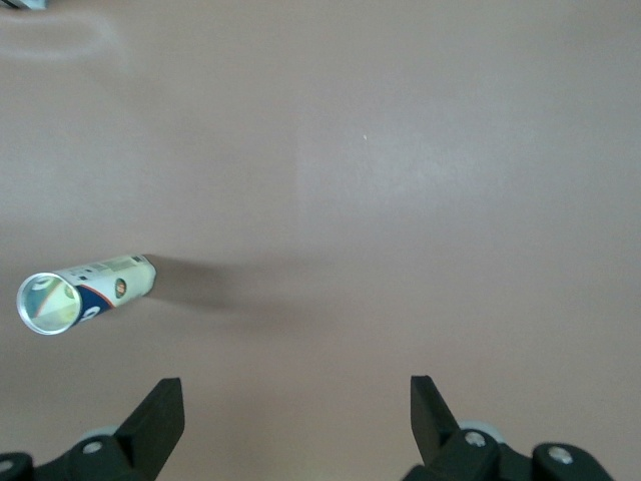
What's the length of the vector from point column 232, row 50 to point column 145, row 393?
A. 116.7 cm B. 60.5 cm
B

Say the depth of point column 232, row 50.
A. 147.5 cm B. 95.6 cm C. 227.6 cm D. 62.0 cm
D

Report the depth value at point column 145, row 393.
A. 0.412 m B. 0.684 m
B

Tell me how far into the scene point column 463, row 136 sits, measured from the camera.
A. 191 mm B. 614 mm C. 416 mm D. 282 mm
B

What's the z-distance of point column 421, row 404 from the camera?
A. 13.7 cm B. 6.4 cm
A

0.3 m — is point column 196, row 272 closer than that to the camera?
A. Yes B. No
B

